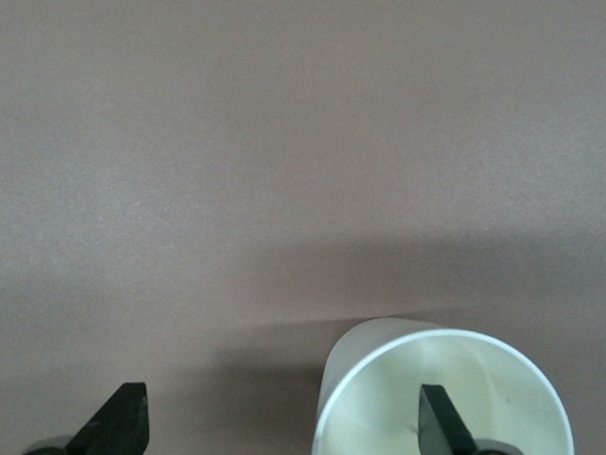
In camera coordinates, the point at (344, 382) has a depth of 0.137 m.
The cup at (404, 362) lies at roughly 0.213 m from the camera.
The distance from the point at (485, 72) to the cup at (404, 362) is 0.143 m.
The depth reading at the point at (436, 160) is 0.218 m.
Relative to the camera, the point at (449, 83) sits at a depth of 0.219 m.
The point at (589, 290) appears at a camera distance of 0.218 m.
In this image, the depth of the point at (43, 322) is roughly 0.211 m.
